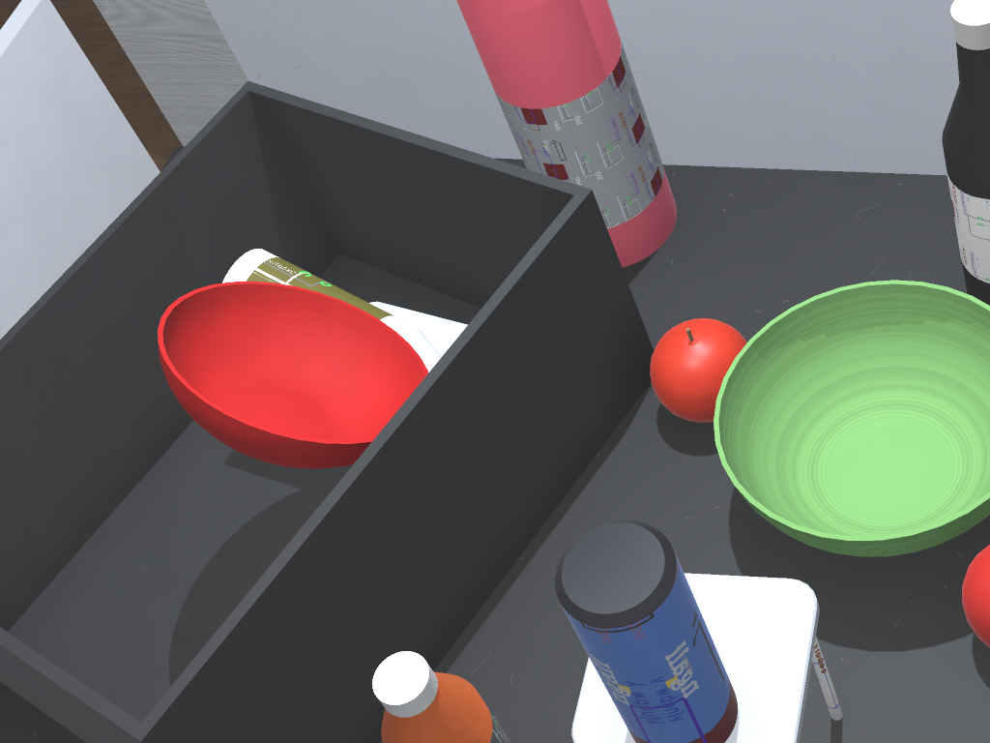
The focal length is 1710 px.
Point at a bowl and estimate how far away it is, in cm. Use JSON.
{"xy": [285, 371], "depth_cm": 105.1}
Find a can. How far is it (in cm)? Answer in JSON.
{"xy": [646, 635], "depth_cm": 71.3}
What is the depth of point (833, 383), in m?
1.048
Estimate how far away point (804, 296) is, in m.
1.121
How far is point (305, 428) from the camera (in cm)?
101.2
